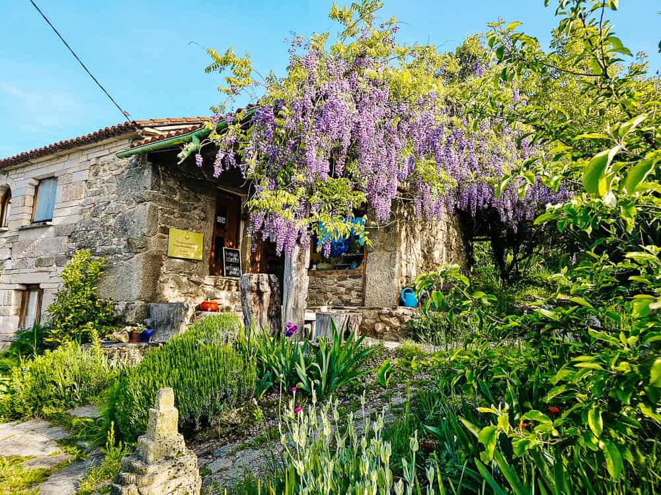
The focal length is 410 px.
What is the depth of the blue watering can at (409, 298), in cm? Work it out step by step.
Edges: (409, 286), (409, 307)
Real size ≈ 33.1 cm
Size in pixels = 307 − 286 = 21 px
Distance = focal length × real size / size in pixels = 410 × 33.1 / 21 = 646.2 cm
